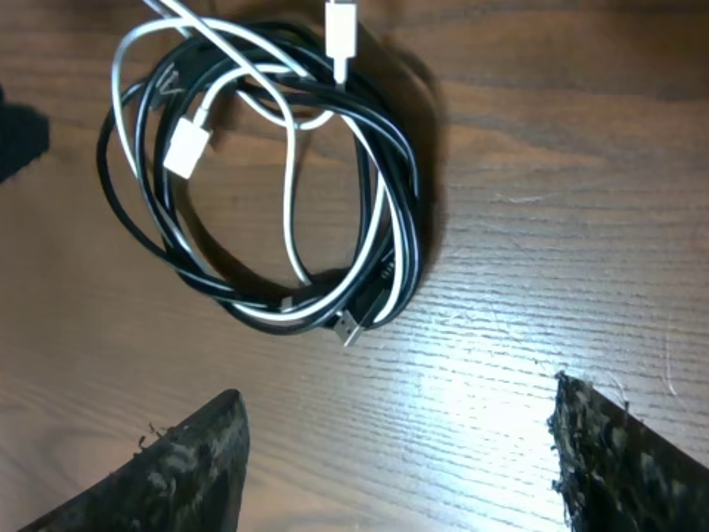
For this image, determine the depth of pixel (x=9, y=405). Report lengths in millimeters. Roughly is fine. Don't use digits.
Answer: Three hundred ninety-two millimetres.
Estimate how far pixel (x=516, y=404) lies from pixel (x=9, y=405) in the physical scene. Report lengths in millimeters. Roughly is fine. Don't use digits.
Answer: Three hundred ninety-two millimetres.
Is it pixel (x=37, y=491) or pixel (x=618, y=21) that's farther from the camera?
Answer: Pixel (x=37, y=491).
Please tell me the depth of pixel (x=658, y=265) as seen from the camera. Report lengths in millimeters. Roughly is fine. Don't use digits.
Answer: One hundred fifty-eight millimetres.
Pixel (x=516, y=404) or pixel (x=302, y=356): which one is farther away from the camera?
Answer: Pixel (x=302, y=356).
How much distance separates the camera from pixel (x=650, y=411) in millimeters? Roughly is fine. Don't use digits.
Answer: One hundred seventy millimetres.
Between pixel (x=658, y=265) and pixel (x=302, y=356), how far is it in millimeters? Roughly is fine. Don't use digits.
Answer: One hundred sixty-two millimetres.
